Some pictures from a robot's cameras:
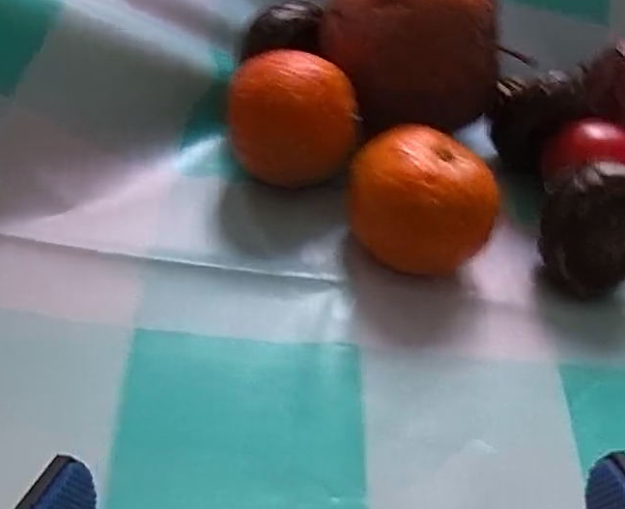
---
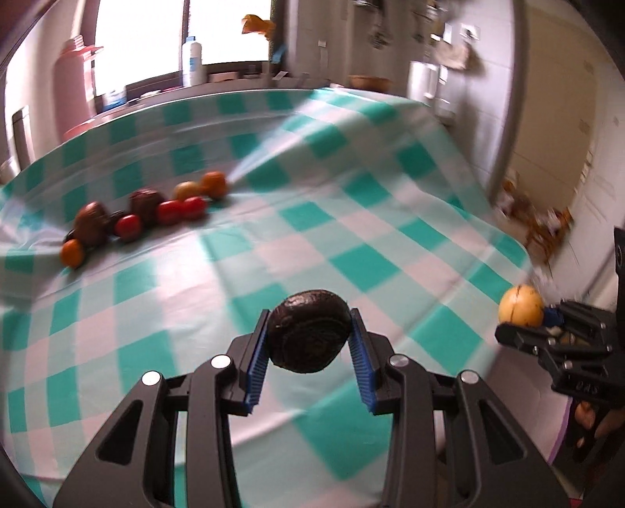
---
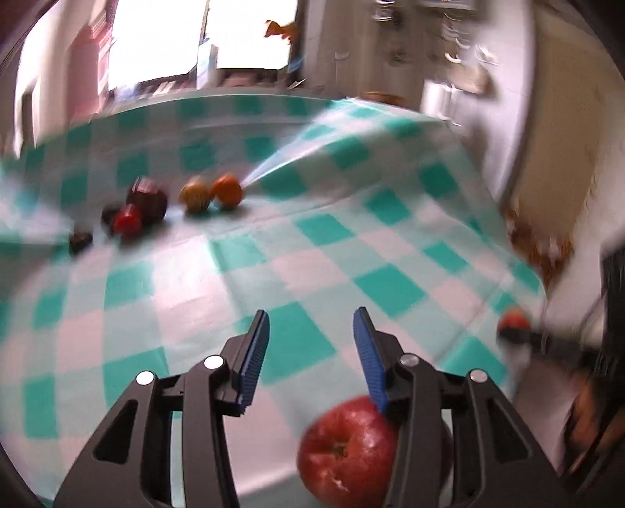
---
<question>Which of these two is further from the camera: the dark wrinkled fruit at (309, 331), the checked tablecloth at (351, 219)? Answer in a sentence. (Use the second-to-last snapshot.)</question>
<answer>The checked tablecloth, it's more distant.</answer>
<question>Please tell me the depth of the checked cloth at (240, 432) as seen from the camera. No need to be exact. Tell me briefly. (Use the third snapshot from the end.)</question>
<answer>13 cm or so.</answer>
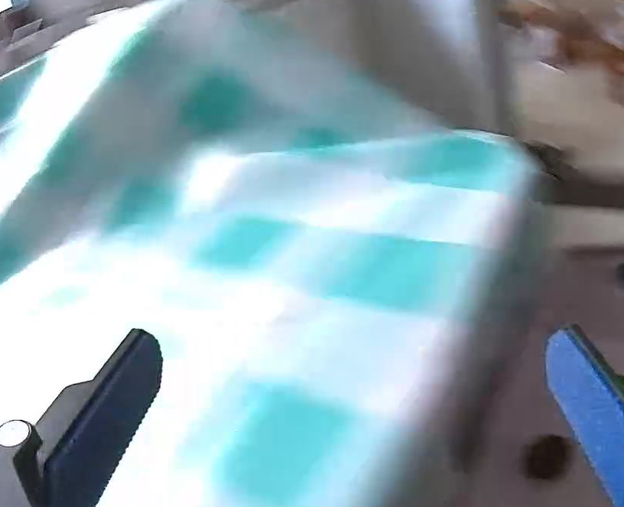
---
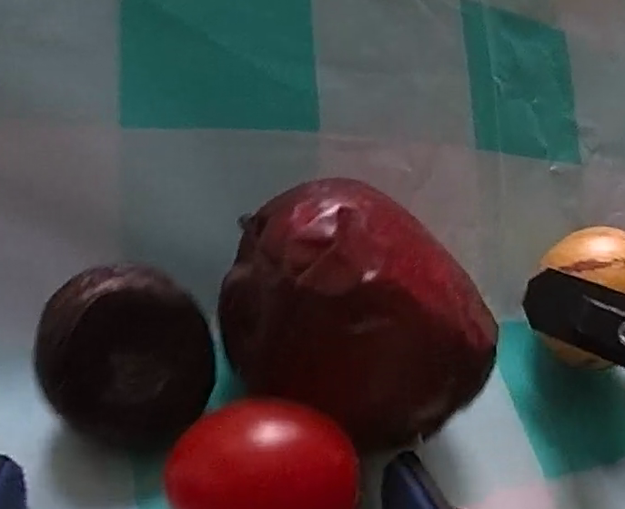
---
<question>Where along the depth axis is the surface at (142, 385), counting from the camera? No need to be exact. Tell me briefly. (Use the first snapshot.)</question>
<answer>About 13 cm.</answer>
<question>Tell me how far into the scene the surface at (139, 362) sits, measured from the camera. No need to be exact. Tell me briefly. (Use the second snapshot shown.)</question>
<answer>Roughly 14 cm.</answer>
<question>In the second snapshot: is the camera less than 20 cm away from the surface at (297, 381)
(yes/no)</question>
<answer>yes</answer>
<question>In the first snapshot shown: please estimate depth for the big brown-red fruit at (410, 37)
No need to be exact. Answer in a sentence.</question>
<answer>The big brown-red fruit at (410, 37) sits about 17 cm away.</answer>
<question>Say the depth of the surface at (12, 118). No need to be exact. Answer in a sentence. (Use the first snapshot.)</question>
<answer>The camera is 14 cm from the surface at (12, 118).</answer>
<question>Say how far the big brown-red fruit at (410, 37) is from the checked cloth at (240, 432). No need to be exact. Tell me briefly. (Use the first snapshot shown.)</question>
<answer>Close to 12 cm.</answer>
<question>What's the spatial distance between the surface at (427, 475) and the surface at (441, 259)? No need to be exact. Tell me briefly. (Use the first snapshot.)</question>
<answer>About 6 cm apart.</answer>
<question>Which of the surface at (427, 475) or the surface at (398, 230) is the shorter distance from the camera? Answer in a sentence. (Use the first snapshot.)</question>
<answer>Pretty sure it's the surface at (427, 475).</answer>
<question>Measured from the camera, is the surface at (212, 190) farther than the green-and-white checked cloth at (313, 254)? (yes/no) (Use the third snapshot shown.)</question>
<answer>yes</answer>
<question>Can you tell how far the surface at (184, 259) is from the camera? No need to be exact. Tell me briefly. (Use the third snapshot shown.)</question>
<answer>22 cm from the camera.</answer>
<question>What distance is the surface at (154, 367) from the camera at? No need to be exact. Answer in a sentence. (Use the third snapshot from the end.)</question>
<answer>I'd estimate 13 cm.</answer>
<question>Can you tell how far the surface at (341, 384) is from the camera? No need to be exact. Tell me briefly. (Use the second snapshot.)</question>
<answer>Approximately 15 cm.</answer>
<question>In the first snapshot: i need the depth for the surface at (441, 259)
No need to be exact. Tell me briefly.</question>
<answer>Approximately 15 cm.</answer>
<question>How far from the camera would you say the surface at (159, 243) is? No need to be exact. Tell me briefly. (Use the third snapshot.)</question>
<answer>Depth: 24 cm.</answer>
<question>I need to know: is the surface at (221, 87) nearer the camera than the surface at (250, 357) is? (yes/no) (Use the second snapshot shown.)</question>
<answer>no</answer>
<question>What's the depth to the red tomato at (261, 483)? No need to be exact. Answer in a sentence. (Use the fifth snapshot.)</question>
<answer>I'd say 9 cm.</answer>
